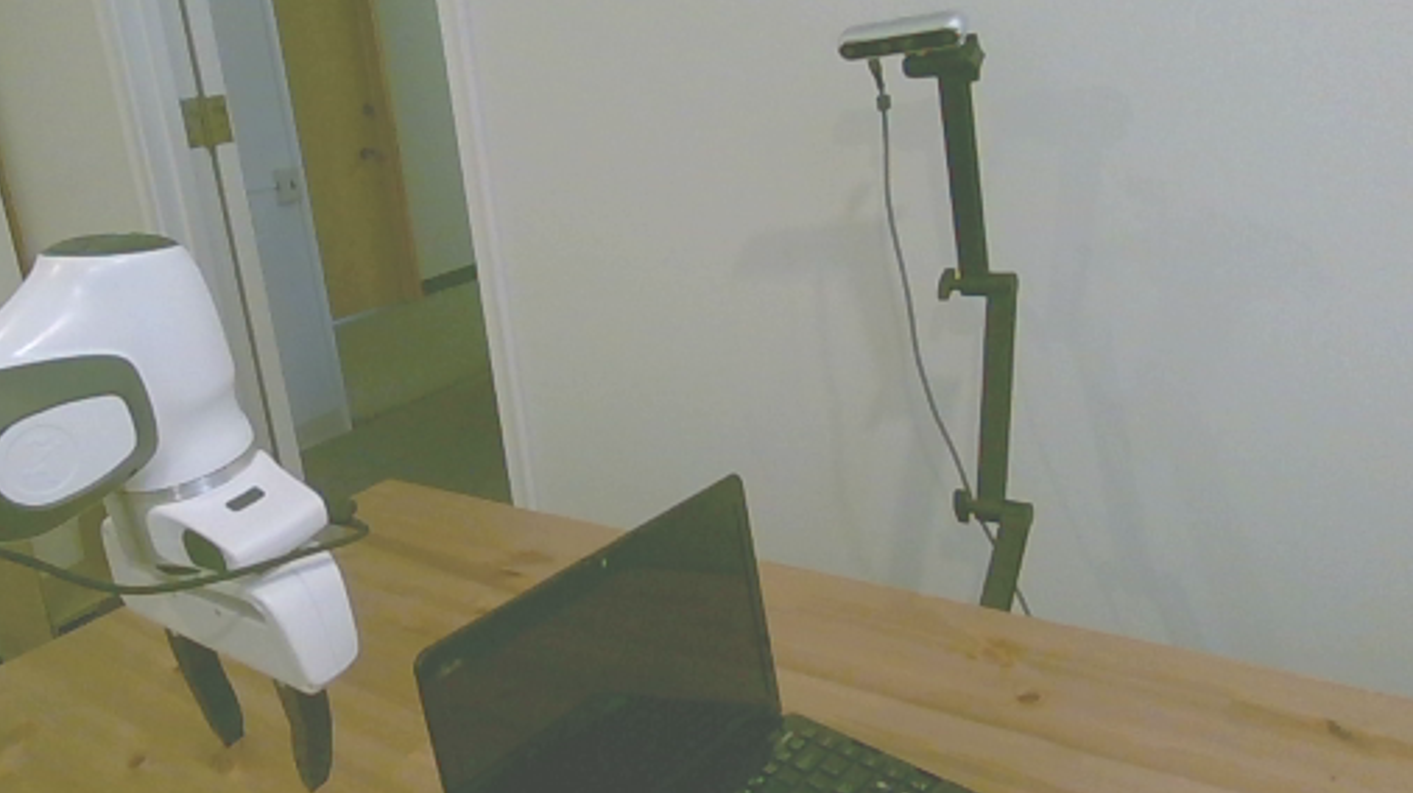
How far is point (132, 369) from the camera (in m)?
0.549
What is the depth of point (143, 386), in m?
0.553
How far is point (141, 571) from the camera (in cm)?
68.2
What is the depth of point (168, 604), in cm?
67.2
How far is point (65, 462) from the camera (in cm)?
52.2
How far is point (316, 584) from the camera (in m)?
0.596
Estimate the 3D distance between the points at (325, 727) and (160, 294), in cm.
28.1
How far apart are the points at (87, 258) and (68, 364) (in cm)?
5.8
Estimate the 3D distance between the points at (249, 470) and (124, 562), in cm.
13.8
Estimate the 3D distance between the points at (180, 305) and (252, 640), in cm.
19.4
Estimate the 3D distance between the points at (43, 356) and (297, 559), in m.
0.168
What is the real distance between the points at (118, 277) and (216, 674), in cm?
29.2
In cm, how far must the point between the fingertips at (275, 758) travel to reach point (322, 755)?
5.5
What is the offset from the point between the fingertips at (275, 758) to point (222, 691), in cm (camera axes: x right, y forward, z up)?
-3.7, 1.1, 4.0
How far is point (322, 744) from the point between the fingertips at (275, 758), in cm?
6.0
